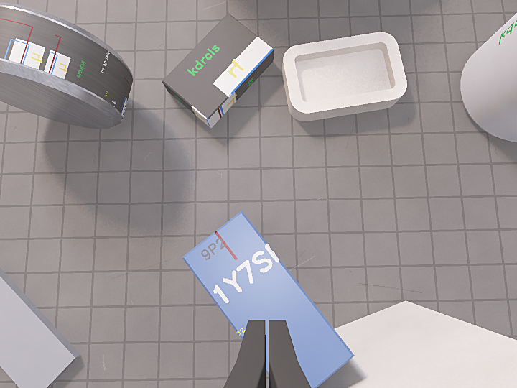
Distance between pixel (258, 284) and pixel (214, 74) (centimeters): 15.2
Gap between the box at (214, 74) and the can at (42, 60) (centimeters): 1.8
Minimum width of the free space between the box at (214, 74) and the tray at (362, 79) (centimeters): 0.8
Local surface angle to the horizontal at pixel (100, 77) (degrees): 66
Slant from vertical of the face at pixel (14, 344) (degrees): 90
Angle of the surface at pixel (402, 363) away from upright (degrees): 0
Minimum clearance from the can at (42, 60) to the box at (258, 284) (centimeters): 9.6
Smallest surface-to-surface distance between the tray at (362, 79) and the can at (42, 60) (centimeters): 9.6
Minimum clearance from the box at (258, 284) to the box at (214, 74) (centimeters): 7.2
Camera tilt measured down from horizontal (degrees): 81
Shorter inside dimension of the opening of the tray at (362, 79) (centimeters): 3.3
